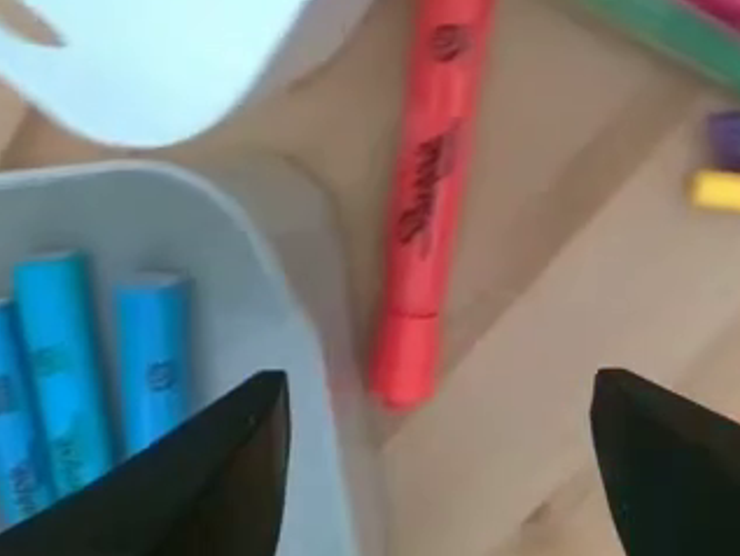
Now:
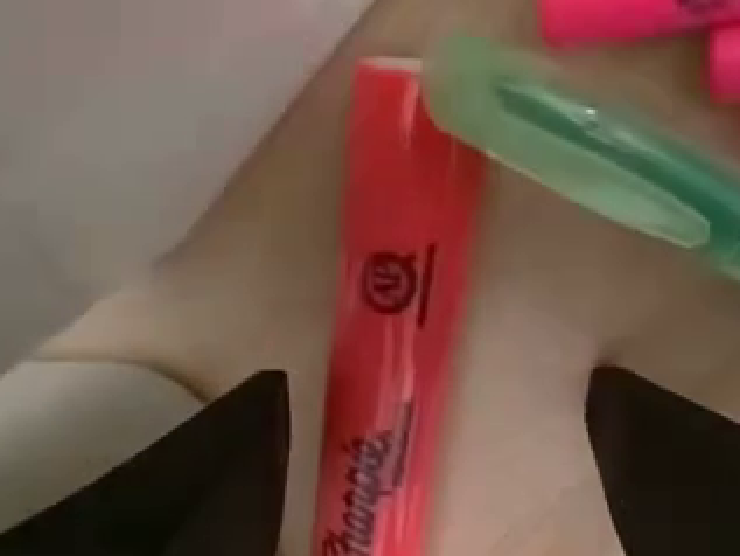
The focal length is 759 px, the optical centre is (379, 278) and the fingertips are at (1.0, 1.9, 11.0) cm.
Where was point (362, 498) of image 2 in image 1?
[426, 182]
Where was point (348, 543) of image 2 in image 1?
[416, 215]
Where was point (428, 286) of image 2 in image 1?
[466, 45]
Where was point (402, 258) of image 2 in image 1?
[454, 27]
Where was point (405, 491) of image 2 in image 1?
[449, 179]
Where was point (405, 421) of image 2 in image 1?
[452, 131]
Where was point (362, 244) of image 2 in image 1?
[432, 23]
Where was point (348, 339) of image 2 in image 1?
[420, 79]
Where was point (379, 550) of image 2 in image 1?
[436, 219]
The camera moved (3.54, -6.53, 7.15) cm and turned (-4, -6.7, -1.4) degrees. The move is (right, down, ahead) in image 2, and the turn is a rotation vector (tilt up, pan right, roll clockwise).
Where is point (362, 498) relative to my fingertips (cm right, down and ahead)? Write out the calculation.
In image 1: (426, 182)
Lens distortion: small
Without the rotation = (426, 182) rotated by (4, 6.7, 1.4) degrees = (520, 128)
Shift in y = 128 - 498 = -370 px
Pixels from centre = 128 - 278 = -150 px
Depth = (focal length * move down - pixels from centre * move ahead) / shift = (759 * (-6.53) - (-150) * 7.15) / (-370) = (-4956.27 - (-1072.5)) / (-370) = -3883.77 / (-370) = 10.5 cm
Right of the camera = (x - centre x) * depth / focal length = (362 - 379) * 10.5 / 759 = -0.2 cm
Down from the camera = (y - centre y) * depth / focal length = (498 - 278) * 10.5 / 759 = 3.0 cm
Offset = (right, down, depth) - fingertips = (-0.2, 3.0, 10.5) - (1.0, 1.9, 11.0) = (-1.2, 1.1, -0.5) cm
Would closing now pinch that exact spot? yes
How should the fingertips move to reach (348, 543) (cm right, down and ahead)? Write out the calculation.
In image 1: (416, 215)
Lens distortion: small
Without the rotation = (416, 215) rotated by (4, 6.7, 1.4) degrees = (509, 162)
Shift in y = 162 - 543 = -381 px
Pixels from centre = 162 - 278 = -116 px
Depth = (focal length * move down - pixels from centre * move ahead) / shift = (759 * (-6.53) - (-116) * 7.15) / (-381) = (-4956.27 - (-829.4)) / (-381) = -4126.87 / (-381) = 10.8 cm
Right of the camera = (x - centre x) * depth / focal length = (348 - 379) * 10.8 / 759 = -0.4 cm
Down from the camera = (y - centre y) * depth / focal length = (543 - 278) * 10.8 / 759 = 3.8 cm
Offset = (right, down, depth) - fingertips = (-0.4, 3.8, 10.8) - (1.0, 1.9, 11.0) = (-1.4, 1.9, -0.2) cm
Would closing now pinch that exact spot? maybe
